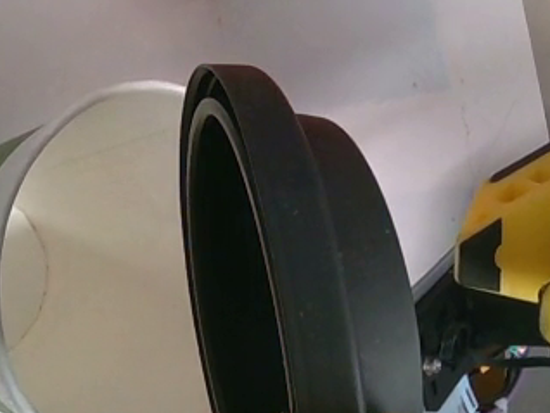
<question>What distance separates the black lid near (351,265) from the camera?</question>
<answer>Approximately 9.0 cm.</answer>
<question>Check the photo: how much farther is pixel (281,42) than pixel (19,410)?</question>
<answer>About 23.7 cm.</answer>
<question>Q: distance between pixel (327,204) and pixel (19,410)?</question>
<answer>It comes to 8.0 cm.</answer>
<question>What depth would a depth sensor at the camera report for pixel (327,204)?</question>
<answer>About 8.7 cm from the camera.</answer>
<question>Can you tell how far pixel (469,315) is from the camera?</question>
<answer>Roughly 48.5 cm from the viewpoint.</answer>
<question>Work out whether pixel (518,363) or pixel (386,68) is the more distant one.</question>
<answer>Pixel (518,363), I'd say.</answer>
